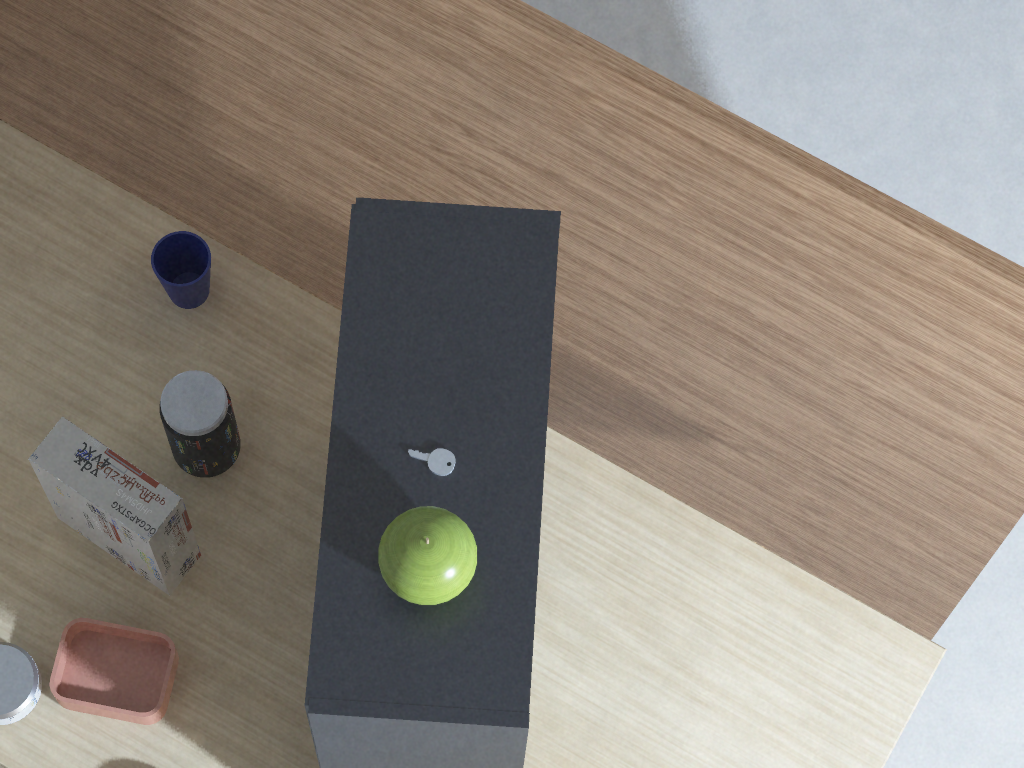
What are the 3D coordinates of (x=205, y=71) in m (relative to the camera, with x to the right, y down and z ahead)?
(-0.384, -0.392, 3.127)

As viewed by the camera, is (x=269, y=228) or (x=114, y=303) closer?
(x=114, y=303)

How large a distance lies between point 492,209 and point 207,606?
2.400 feet

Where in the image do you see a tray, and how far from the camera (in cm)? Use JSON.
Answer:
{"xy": [114, 671], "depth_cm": 269.9}

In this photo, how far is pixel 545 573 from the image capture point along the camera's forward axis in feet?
9.03

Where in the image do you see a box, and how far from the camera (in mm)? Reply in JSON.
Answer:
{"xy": [116, 505], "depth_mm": 2548}

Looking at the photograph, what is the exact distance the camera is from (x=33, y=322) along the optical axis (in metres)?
2.84

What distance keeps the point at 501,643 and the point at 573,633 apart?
667 millimetres

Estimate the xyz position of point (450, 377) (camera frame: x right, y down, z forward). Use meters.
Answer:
(-0.053, -0.006, 2.148)

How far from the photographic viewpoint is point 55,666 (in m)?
2.66

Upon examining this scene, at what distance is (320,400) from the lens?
9.235 feet

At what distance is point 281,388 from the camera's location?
110.98 inches

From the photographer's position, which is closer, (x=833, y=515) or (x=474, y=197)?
(x=474, y=197)

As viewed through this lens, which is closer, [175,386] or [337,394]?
[337,394]

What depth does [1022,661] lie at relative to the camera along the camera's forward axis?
360.5cm

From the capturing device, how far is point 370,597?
2079 mm

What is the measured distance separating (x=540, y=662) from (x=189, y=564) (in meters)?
0.40

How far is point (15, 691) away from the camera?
104.57 inches

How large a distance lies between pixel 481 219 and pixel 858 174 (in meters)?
1.77
